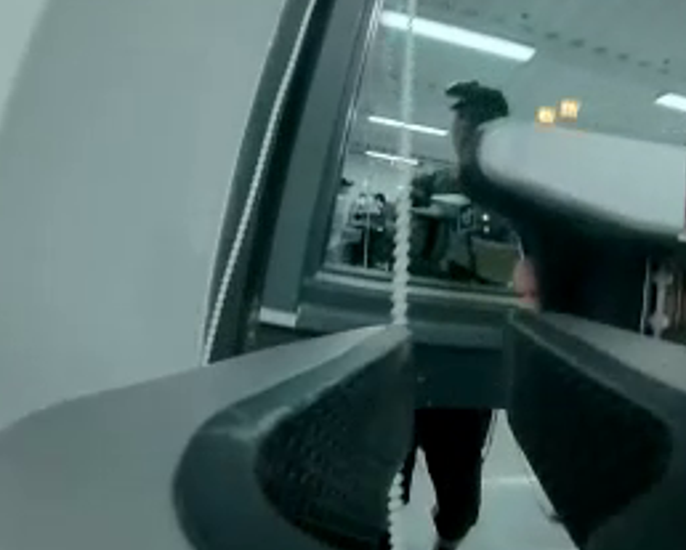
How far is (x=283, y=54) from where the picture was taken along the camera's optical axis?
1.007 ft

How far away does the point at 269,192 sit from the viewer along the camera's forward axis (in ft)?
1.14

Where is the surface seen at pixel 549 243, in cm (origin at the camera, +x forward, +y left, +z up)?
(15.8, -8.7, 1.0)

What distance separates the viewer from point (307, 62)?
330mm

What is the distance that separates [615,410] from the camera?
0.07m

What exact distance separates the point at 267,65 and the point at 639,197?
0.955 ft

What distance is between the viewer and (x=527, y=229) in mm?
155

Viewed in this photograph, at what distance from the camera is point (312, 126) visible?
34.8 cm

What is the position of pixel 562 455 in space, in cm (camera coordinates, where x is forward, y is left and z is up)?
(9.3, -5.1, -4.9)

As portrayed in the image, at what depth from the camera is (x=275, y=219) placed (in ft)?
1.19

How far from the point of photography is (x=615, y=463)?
0.231 feet
